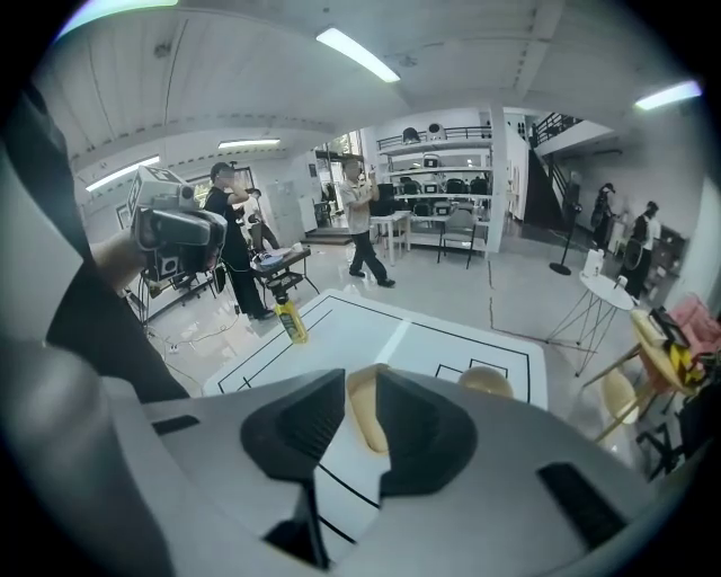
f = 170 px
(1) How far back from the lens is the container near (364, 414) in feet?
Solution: About 1.0 feet.
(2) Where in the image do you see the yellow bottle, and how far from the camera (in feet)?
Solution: (291, 320), 1.5 feet
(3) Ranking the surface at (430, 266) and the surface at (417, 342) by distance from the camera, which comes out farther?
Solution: That's the surface at (430, 266).
